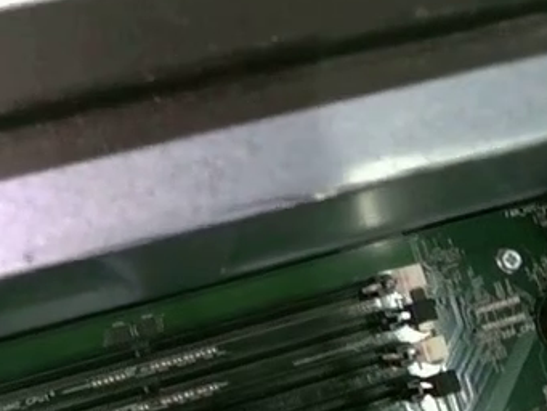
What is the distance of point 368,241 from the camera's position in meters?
0.197

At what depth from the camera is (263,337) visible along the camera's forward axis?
0.616ft

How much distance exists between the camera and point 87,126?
0.142 ft

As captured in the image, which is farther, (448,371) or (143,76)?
(448,371)

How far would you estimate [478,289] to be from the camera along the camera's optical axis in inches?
7.99

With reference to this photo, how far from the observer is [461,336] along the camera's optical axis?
7.82 inches

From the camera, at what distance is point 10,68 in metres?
0.042

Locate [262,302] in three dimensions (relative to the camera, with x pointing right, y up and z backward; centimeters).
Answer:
(-0.3, -2.9, -19.0)

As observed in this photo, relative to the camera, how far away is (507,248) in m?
0.208

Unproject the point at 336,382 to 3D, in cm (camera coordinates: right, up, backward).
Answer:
(1.8, -5.2, -18.8)

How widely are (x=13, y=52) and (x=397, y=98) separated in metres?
0.027

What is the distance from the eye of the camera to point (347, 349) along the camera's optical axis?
7.48 inches

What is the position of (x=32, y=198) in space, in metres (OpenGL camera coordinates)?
(-0.016, 0.000, -0.042)

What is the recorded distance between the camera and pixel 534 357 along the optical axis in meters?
0.201

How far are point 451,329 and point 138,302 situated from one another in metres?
0.096

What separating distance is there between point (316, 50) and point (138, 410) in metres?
0.155

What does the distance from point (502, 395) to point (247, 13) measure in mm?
182

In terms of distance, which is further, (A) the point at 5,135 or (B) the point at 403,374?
(B) the point at 403,374

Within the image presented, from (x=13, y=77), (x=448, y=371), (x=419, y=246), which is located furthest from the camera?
(x=419, y=246)

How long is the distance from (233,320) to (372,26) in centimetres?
15.0

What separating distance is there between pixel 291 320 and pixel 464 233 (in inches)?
2.48

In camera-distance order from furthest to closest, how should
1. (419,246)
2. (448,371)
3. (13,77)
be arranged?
(419,246) > (448,371) > (13,77)

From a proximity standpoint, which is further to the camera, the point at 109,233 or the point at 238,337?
the point at 238,337
